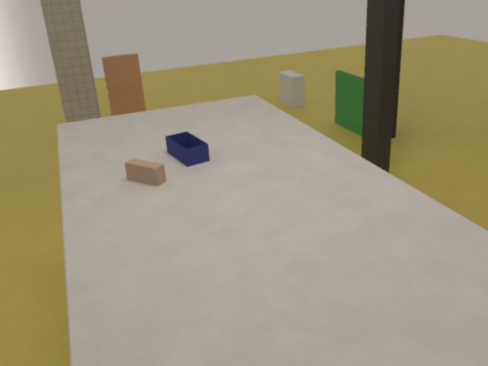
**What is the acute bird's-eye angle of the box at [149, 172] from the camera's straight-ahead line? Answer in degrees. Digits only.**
58

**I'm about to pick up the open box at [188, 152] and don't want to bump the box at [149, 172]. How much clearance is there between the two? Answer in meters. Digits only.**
0.080

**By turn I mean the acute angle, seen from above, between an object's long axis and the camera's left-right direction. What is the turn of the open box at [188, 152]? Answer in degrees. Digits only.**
60

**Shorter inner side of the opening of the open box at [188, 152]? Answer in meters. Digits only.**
0.051

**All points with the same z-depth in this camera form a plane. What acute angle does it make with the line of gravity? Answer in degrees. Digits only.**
24

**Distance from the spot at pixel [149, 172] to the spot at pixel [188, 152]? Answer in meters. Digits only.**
0.113

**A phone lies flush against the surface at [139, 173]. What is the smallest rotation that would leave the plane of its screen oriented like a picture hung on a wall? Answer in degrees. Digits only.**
0

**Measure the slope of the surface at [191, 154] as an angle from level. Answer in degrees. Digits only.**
90

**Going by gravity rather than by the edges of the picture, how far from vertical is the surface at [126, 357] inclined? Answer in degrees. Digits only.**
90

